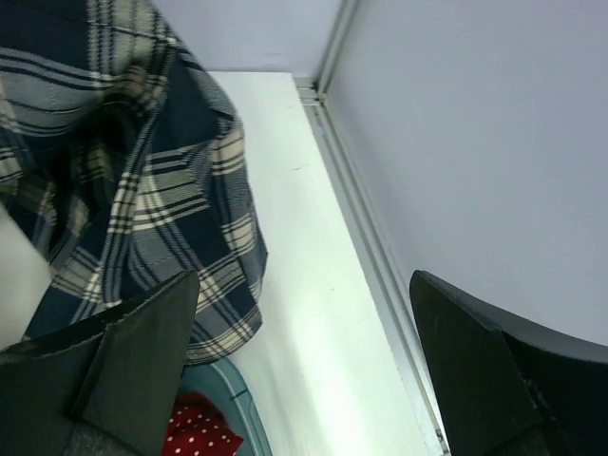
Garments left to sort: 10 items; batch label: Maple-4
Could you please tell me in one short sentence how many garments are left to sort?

There are 10 items left to sort.

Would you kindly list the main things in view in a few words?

Plaid cloth, teal container, red dotted fabric, white surface, gripper fingers

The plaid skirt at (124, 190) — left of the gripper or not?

yes

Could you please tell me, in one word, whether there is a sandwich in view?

No

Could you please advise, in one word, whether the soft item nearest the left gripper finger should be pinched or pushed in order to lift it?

Pinched

